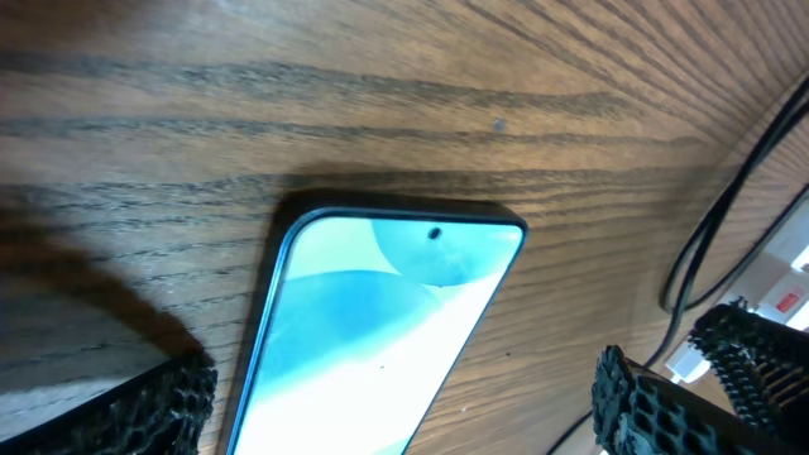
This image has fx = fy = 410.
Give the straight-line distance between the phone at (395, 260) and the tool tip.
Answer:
Approx. 1.0 inches.
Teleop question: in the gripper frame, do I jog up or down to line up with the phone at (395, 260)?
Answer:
Up.
